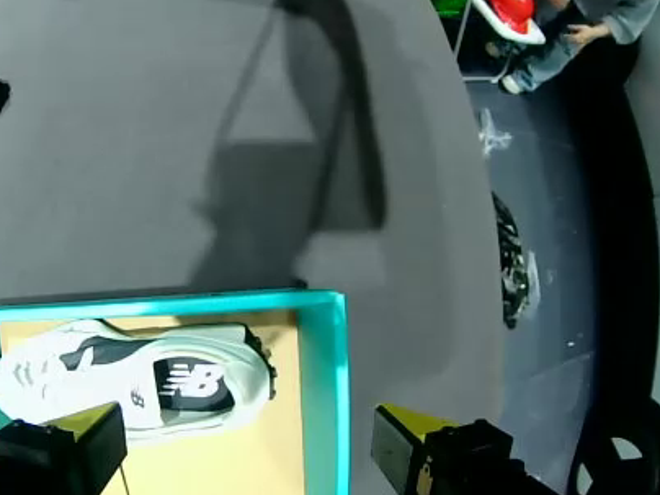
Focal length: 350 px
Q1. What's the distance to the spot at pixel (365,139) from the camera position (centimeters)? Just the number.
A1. 40.0

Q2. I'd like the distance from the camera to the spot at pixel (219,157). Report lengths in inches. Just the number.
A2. 13.8

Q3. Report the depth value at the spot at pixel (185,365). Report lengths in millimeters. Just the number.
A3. 269

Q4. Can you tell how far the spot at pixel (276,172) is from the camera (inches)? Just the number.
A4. 14.4

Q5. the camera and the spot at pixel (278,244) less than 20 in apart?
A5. yes

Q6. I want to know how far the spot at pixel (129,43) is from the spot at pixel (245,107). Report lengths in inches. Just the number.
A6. 7.5

